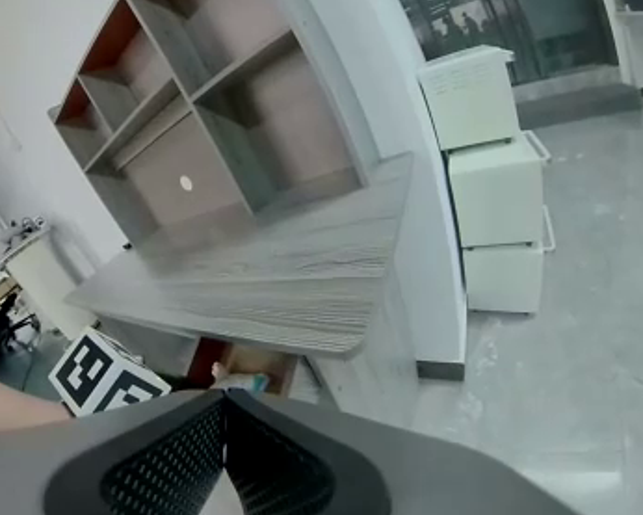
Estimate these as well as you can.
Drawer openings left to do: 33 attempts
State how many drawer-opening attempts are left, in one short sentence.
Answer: There are 33 attempts left.
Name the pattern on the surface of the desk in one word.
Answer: Woodgrain
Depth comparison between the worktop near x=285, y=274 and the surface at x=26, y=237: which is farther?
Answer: The surface at x=26, y=237.
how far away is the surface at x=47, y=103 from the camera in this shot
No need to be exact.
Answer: 72 cm.
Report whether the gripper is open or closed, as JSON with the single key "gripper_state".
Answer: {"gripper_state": "closed"}
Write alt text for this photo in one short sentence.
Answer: A tilted view of a desk with shelves above it and stacked white units on the floor to the right.
